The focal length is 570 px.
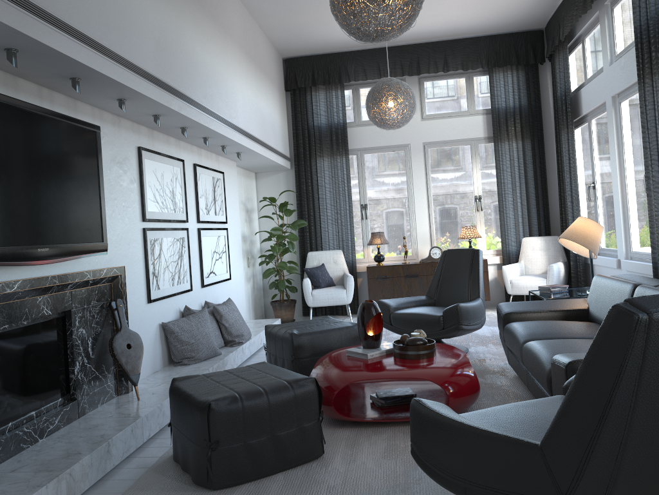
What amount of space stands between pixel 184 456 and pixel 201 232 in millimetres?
2712

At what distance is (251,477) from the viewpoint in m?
2.41

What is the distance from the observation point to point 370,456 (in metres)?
2.59

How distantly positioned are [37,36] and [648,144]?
4.00 metres

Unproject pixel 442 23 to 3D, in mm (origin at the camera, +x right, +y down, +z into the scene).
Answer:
(1277, -2270, 6447)

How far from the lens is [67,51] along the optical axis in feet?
8.24

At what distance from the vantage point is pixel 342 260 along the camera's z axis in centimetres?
703

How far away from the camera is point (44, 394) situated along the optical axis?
2798 millimetres

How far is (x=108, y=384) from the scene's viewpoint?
3302mm

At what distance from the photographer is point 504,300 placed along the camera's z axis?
23.0 feet

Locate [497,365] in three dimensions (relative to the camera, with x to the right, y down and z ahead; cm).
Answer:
(120, 101, 408)

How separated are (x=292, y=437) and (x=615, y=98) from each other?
14.2 feet

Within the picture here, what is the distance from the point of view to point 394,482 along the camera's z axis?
7.56 feet

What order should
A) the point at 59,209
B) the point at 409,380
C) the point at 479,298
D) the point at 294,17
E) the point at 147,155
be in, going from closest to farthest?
the point at 59,209 → the point at 409,380 → the point at 147,155 → the point at 479,298 → the point at 294,17

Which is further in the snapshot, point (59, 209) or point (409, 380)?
point (409, 380)

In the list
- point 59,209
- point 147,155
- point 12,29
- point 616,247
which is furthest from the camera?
point 616,247

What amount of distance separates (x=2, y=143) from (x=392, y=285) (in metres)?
4.89

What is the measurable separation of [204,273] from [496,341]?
2607mm

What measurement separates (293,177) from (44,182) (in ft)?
15.6

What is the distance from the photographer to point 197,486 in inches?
94.7

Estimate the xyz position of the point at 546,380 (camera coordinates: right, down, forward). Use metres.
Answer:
(1.02, 0.73, 2.69)

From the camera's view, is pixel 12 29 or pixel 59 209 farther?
pixel 59 209
